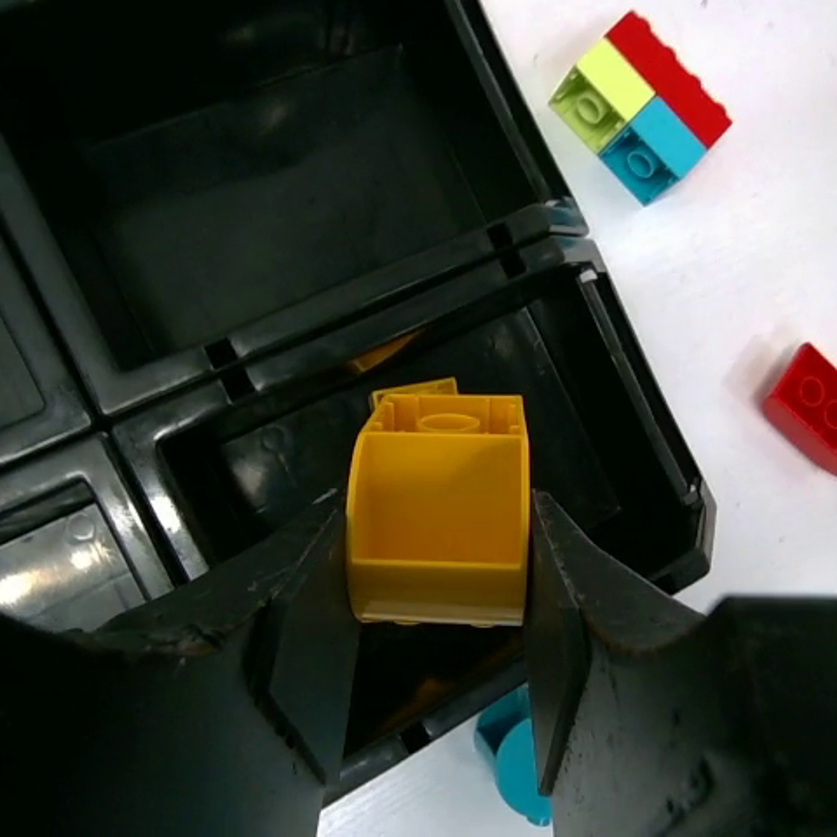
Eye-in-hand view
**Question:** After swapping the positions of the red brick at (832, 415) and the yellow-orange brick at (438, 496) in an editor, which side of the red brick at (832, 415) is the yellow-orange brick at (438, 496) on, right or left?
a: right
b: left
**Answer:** a

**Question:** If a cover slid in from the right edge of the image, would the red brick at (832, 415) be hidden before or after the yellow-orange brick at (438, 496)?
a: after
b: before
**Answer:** b

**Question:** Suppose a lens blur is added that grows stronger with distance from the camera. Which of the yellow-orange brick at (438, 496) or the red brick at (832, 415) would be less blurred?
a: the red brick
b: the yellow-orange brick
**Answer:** b

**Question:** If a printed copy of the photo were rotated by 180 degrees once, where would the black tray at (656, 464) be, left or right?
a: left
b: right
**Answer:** a

